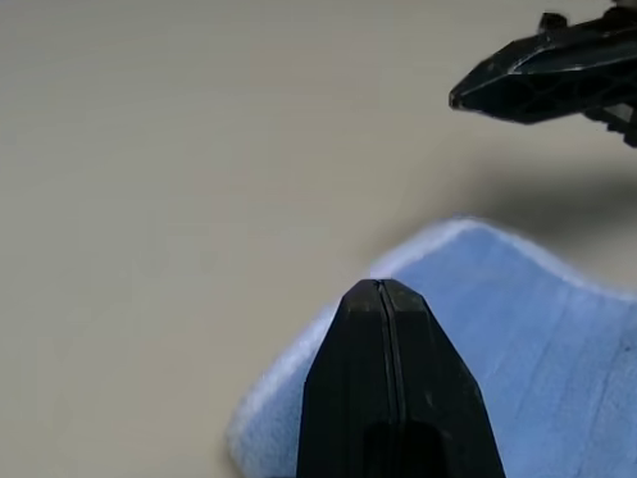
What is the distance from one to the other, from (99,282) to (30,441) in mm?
88

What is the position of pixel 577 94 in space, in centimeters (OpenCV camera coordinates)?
(10.2, -5.7, 19.6)

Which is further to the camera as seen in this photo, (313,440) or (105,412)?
(105,412)

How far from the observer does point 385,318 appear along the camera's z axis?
10.1 cm

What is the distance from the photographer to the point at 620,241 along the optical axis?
0.897 feet

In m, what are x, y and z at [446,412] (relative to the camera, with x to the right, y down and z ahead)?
(0.021, 0.028, 0.080)

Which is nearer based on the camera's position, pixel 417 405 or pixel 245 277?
pixel 417 405

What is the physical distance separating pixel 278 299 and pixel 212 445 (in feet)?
0.258

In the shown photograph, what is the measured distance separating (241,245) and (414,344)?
202 millimetres

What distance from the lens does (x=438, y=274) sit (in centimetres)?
25.0

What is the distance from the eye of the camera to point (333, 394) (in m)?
0.087

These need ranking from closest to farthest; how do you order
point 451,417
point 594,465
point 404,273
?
point 451,417 < point 594,465 < point 404,273

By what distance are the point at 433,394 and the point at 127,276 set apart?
0.741 ft

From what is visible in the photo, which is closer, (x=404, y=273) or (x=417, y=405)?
(x=417, y=405)

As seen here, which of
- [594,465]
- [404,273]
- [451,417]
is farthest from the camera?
[404,273]

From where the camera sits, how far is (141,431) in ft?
0.677

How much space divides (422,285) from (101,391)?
6.04 inches

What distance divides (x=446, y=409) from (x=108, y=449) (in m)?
0.169

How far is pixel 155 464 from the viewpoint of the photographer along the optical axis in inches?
7.71

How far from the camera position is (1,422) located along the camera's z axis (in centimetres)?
21.3

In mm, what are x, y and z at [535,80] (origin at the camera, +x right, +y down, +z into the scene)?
(83, -61, 191)

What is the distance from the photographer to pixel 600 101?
7.81 inches

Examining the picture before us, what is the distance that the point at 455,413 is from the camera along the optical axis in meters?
0.080
